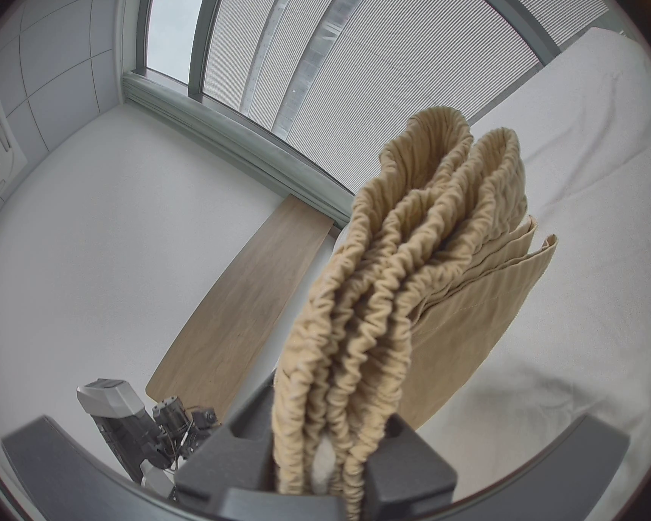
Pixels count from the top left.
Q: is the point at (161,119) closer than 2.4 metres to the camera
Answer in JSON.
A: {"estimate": true}
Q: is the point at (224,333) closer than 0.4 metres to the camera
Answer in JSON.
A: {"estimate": false}
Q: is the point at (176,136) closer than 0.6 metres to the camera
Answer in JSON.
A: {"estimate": false}
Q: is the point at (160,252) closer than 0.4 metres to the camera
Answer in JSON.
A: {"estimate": false}
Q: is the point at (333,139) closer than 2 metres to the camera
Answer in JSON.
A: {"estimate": true}
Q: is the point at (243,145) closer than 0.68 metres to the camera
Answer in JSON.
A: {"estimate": false}
